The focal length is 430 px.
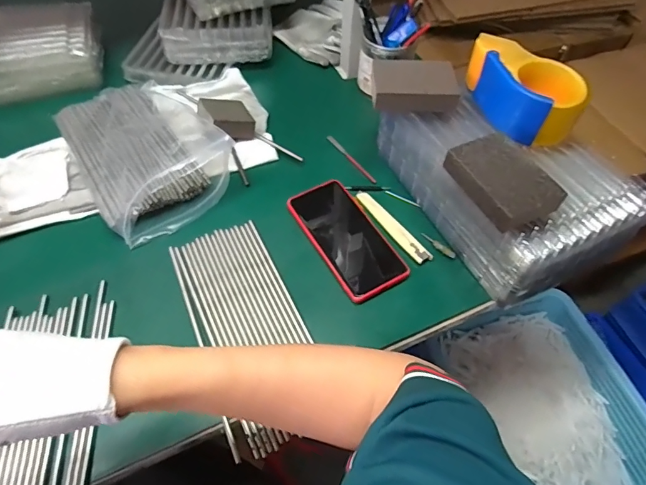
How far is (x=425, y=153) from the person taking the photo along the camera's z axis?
50.4 centimetres

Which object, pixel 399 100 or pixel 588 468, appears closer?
pixel 399 100

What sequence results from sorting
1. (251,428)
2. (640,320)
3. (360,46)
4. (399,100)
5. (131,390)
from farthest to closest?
1. (640,320)
2. (360,46)
3. (399,100)
4. (251,428)
5. (131,390)

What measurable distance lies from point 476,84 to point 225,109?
330 millimetres

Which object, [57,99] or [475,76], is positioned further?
[57,99]

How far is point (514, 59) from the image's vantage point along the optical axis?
0.475 metres

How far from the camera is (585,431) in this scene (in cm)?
68.3

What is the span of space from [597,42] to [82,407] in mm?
1209

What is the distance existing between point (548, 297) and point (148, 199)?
27.21 inches

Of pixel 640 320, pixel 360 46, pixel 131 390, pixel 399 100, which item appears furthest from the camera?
pixel 640 320

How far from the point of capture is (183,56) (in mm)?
671

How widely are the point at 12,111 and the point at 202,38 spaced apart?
29.4cm

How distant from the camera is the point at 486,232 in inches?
17.73

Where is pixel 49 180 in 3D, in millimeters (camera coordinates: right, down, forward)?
(-352, -80, 558)

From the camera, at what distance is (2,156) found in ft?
1.914

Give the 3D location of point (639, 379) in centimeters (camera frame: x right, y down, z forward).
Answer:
(80.8, 35.0, 110.7)

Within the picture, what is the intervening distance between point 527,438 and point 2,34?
40.78 inches

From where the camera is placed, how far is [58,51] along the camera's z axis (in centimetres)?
62.5

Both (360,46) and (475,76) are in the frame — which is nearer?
(475,76)

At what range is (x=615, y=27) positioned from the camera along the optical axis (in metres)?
0.989

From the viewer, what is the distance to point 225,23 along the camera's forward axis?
0.676 m

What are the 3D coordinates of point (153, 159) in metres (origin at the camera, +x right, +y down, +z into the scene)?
(-0.223, -0.110, 0.573)

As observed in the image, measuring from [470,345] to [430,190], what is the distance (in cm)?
38.7
